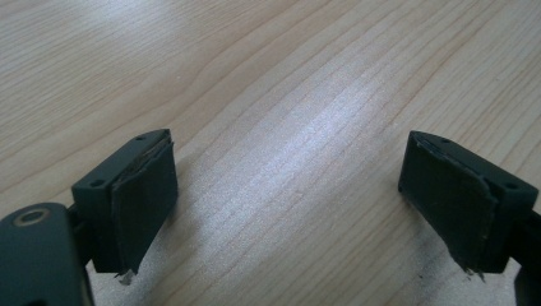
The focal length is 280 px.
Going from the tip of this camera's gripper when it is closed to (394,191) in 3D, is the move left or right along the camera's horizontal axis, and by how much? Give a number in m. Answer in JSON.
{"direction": "right", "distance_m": 0.037}

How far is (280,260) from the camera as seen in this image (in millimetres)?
93

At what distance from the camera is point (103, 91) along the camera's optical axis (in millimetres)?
119

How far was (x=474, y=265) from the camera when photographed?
68mm

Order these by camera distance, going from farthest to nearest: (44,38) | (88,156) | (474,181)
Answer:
1. (44,38)
2. (88,156)
3. (474,181)

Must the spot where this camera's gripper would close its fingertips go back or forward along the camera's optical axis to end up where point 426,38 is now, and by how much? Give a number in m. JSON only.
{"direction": "forward", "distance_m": 0.024}

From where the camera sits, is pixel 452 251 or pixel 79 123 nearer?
pixel 452 251

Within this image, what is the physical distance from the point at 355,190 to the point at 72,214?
88mm

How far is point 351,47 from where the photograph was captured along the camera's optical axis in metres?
0.132

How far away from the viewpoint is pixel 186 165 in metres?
0.106

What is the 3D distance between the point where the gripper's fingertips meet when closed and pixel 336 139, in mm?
18

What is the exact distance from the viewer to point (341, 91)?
122 millimetres

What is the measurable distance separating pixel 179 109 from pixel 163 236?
0.052 metres

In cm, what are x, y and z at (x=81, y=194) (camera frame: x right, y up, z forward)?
(-4.2, -0.9, 6.1)

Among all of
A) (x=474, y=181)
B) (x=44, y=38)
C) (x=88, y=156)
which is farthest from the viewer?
(x=44, y=38)

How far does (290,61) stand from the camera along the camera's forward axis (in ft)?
0.419

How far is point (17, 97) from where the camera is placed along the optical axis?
0.116m

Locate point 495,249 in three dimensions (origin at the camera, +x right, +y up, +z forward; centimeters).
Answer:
(5.3, -2.3, 6.5)

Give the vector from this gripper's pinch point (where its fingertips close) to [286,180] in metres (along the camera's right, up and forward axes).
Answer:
(-0.004, -0.008, -0.007)

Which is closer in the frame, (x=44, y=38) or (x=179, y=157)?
(x=179, y=157)

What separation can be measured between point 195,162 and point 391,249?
7.7 centimetres

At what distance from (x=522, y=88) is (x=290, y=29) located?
0.110m

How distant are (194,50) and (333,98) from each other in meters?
0.068

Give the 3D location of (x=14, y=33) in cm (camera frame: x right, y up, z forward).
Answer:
(-12.1, 5.7, 13.0)

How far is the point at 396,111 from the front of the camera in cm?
11.8

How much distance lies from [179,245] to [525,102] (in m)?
0.157
